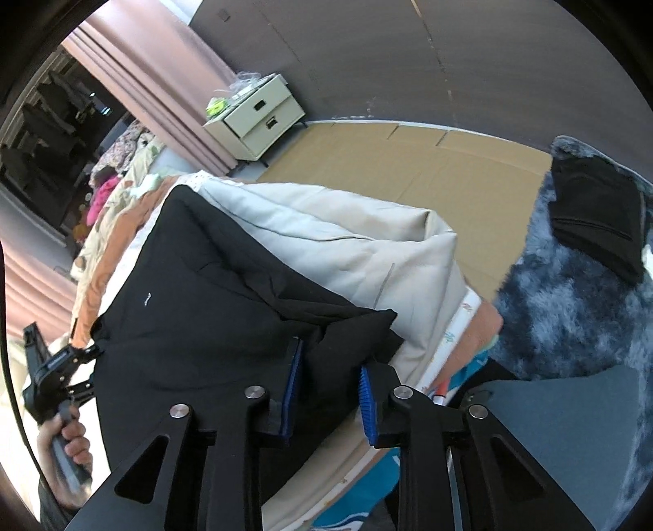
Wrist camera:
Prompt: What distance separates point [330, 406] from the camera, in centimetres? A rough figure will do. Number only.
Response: 10

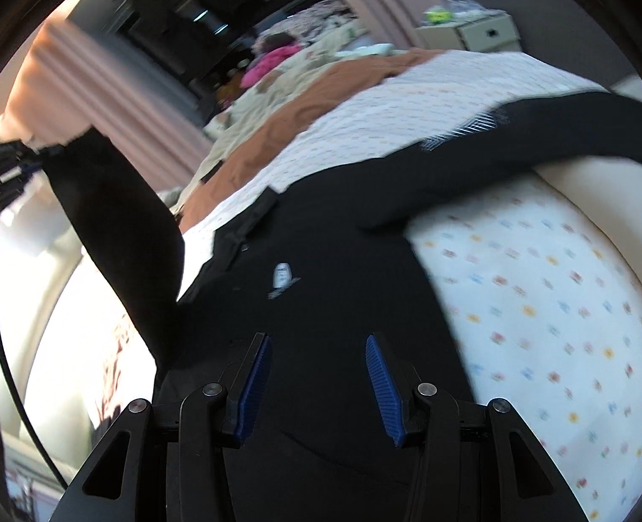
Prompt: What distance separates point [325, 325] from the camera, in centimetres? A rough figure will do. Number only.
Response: 25

